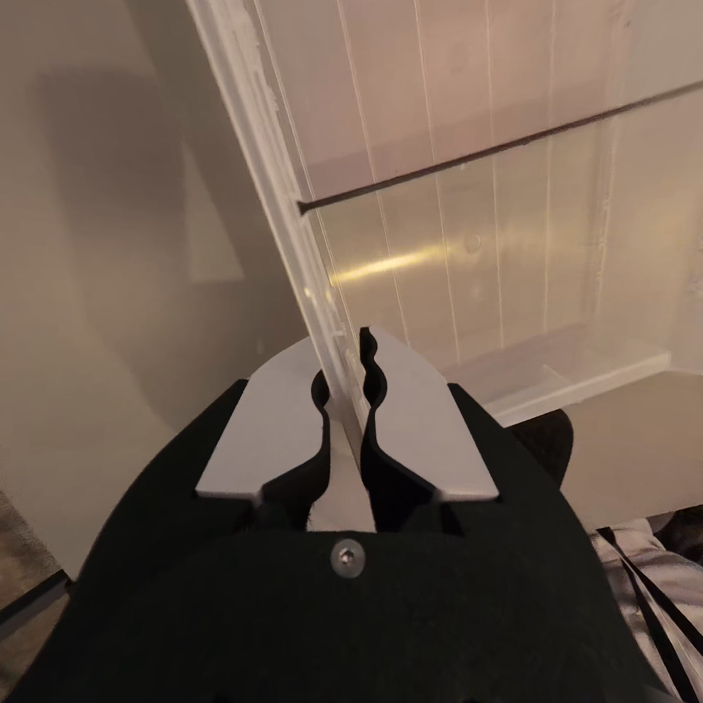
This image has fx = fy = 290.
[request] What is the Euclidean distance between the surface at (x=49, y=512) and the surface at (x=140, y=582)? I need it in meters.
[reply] 0.245 m
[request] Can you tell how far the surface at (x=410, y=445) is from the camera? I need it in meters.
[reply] 0.074 m
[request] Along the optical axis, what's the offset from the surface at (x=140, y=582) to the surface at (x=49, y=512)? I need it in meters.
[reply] 0.156 m
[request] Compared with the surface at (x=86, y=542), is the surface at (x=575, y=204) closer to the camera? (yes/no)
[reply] Yes
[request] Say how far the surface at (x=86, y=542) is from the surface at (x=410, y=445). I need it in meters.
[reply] 0.284 m
